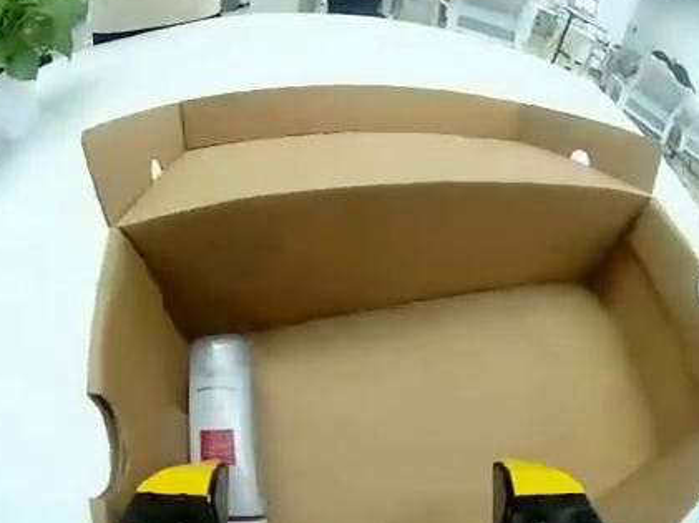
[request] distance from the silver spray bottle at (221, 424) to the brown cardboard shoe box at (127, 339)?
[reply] approx. 5.6 cm
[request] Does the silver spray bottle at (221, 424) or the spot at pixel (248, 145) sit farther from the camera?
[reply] the spot at pixel (248, 145)
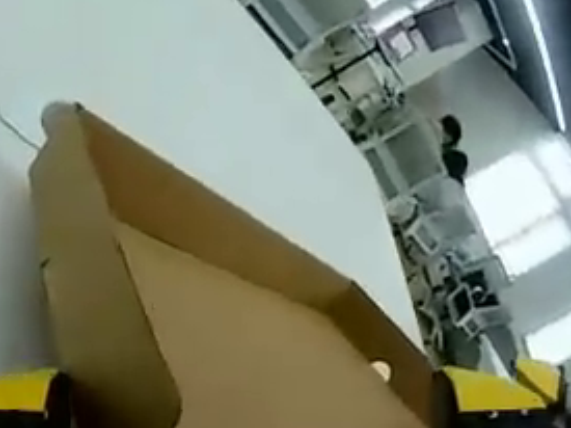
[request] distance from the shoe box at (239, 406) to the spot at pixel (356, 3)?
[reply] approx. 226.3 cm
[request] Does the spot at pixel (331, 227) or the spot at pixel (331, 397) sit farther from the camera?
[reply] the spot at pixel (331, 227)
